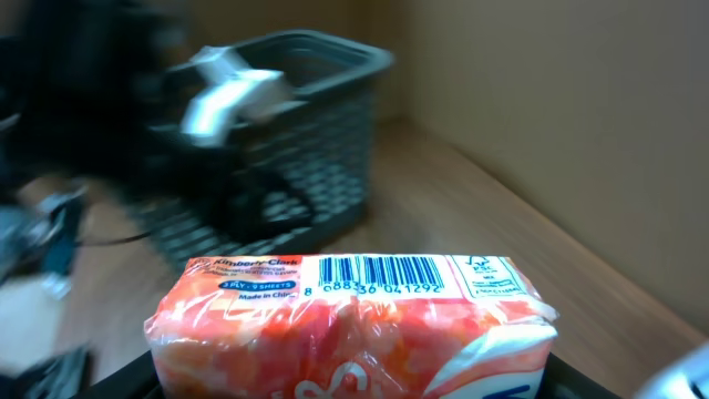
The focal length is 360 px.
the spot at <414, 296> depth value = 6.5cm.
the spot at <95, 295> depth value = 57.7cm.
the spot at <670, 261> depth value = 46.0cm.
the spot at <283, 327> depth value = 6.0cm.
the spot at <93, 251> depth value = 66.0cm.
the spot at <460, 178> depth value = 73.1cm.
